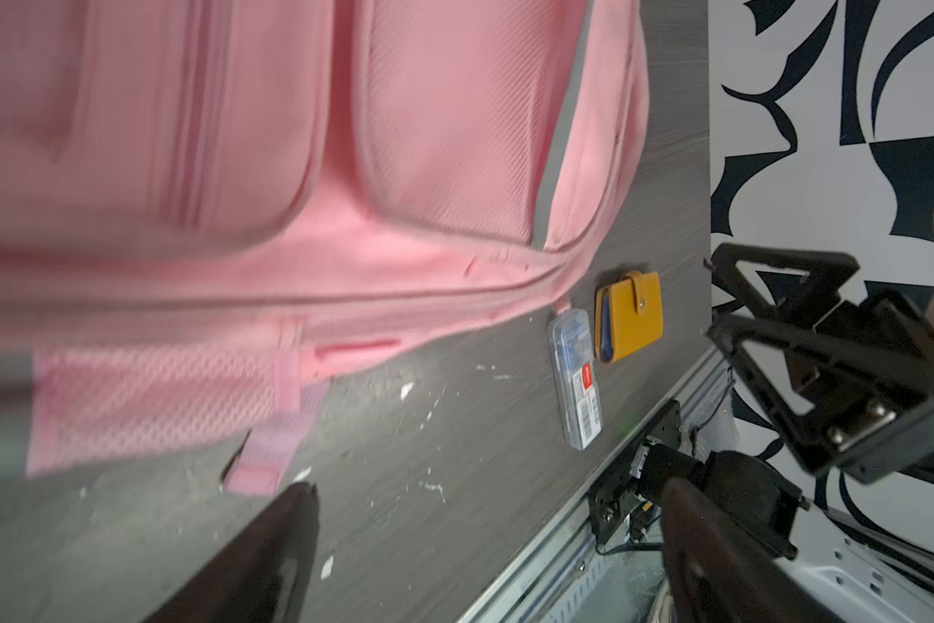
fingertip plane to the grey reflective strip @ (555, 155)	13.9 cm
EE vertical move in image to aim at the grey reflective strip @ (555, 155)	up
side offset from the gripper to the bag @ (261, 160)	left 7.7 cm
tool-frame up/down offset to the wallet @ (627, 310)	down 12.2 cm
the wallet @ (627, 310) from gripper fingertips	34.9 cm
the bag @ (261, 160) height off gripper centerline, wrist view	up 5.9 cm
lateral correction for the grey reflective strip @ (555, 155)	right
